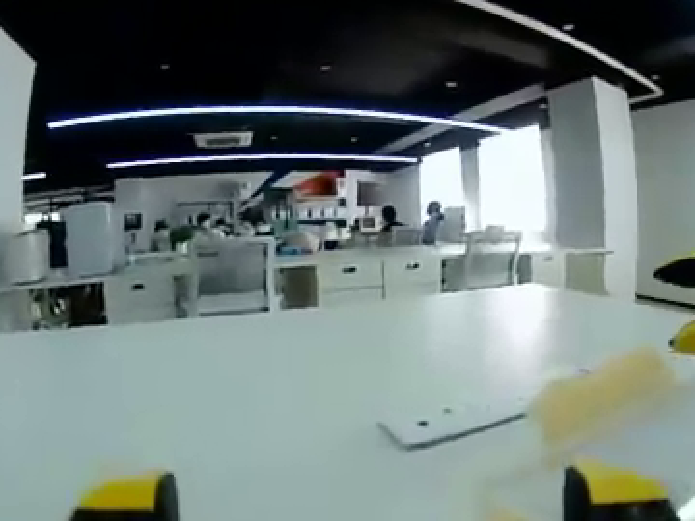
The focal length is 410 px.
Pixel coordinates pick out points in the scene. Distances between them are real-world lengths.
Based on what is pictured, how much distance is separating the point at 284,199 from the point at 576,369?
20.137ft

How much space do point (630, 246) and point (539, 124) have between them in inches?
99.51

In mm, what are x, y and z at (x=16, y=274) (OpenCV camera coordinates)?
(-1931, 41, 1787)

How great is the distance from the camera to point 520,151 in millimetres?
5995

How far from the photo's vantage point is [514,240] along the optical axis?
2.638 meters

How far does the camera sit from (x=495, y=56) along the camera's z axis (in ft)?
12.831

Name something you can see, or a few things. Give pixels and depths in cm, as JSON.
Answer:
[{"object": "table", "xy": [128, 406], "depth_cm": 37.3}, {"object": "flat white power strip", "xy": [452, 423], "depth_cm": 32.0}]

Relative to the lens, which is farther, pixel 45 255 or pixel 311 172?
pixel 311 172

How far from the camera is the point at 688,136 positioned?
12.078 feet

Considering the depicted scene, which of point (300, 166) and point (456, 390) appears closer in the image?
point (456, 390)

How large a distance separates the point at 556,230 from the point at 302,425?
4.936 meters

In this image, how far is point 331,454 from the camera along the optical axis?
0.292 m

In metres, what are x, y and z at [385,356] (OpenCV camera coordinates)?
(0.050, 0.127, 0.533)

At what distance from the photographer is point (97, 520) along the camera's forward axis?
63 millimetres

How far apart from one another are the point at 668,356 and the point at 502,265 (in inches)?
90.86

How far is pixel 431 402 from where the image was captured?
0.380 m

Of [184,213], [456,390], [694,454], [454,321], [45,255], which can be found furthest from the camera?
[184,213]

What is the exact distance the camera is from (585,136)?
153.88 inches
